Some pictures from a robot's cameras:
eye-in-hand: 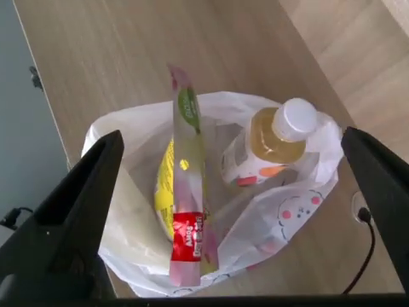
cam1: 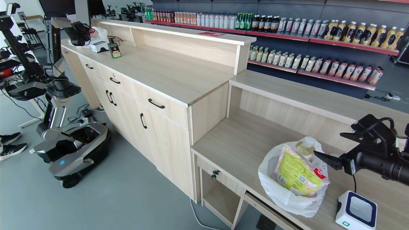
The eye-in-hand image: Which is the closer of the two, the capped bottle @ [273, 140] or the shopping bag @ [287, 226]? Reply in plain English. Closer: the capped bottle
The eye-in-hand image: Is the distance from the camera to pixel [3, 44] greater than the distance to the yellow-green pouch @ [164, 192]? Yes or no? yes
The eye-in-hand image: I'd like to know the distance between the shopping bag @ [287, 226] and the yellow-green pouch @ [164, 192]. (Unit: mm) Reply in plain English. Around 172 millimeters, point to point.
